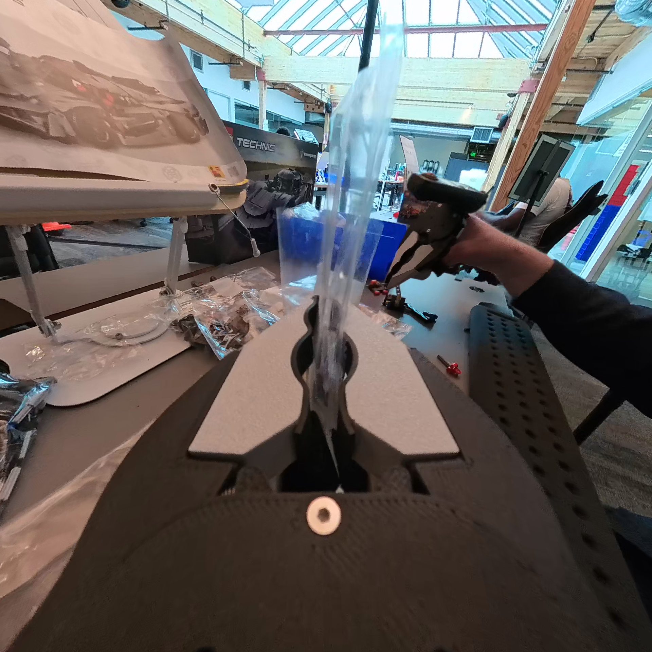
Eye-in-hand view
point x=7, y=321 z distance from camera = 0.336m
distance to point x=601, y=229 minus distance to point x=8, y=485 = 3.710m
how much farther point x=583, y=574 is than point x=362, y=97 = 0.094m
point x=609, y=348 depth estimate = 0.357m
